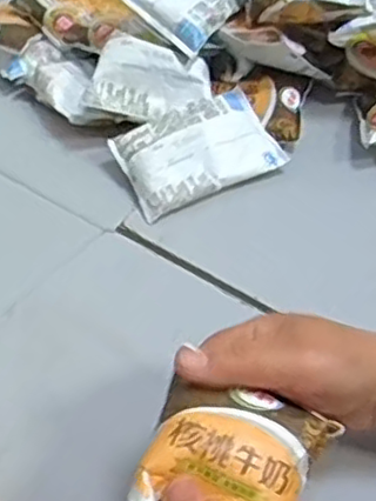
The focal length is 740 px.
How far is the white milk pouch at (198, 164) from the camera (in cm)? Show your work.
Opposite edges: (127, 181), (263, 125)
Real span ≈ 12.9 cm
Apparent span = √((263 - 127)² + (181 - 125)²) = 147 px
Depth = focal length × real span / apparent span = 740 × 12.9 / 147 = 64.9 cm
